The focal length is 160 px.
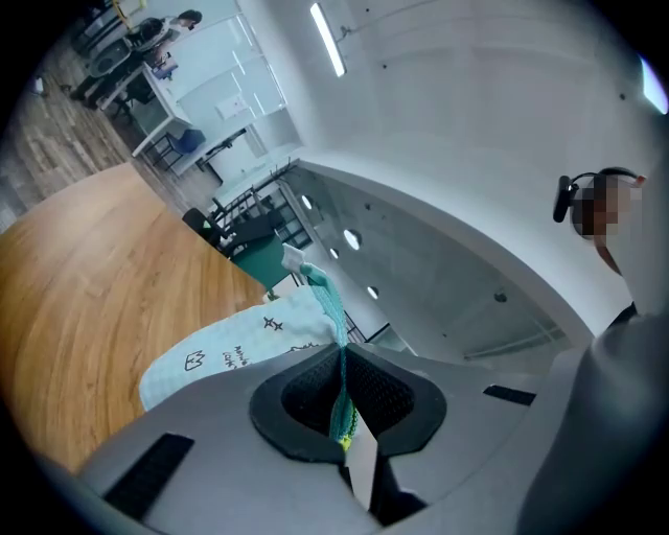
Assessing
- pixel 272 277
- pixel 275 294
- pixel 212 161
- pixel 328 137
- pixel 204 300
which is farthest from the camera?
pixel 212 161

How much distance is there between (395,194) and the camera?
1.459 metres

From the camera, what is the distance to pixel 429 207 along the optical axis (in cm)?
119.6

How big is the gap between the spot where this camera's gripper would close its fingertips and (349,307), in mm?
7752

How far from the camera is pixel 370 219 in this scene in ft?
15.226

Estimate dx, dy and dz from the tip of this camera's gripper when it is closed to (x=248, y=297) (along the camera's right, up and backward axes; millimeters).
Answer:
(-498, -104, -645)

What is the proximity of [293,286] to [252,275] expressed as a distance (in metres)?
0.557

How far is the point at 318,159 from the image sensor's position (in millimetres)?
2677

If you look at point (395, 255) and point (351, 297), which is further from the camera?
point (351, 297)

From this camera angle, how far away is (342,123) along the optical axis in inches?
115.84

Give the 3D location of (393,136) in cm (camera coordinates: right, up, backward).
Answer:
(100.2, 252.7, -244.4)

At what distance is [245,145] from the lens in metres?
4.234

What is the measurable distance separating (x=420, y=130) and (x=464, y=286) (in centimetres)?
319.2

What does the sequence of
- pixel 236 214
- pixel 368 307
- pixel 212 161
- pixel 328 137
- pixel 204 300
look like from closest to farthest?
1. pixel 204 300
2. pixel 236 214
3. pixel 328 137
4. pixel 212 161
5. pixel 368 307

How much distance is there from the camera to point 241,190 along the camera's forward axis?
2646mm

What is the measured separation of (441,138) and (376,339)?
8047mm

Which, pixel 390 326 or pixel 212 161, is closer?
pixel 212 161

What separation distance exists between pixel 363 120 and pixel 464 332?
5924 millimetres

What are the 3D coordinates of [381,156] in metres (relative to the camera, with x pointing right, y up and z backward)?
(0.585, 1.649, -2.021)

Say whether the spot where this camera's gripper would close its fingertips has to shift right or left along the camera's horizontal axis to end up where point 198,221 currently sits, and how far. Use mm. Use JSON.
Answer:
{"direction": "left", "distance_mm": 1443}

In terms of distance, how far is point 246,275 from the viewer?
889 millimetres

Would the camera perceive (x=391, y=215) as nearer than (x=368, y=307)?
Yes

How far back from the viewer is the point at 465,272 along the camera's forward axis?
2697mm

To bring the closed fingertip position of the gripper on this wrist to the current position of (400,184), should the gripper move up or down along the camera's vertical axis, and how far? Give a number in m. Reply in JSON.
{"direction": "up", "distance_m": 0.897}

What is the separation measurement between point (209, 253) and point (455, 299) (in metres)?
4.465

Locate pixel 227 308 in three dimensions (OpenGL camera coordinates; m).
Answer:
(-0.458, -0.167, -0.545)

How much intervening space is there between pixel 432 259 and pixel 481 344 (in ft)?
9.260
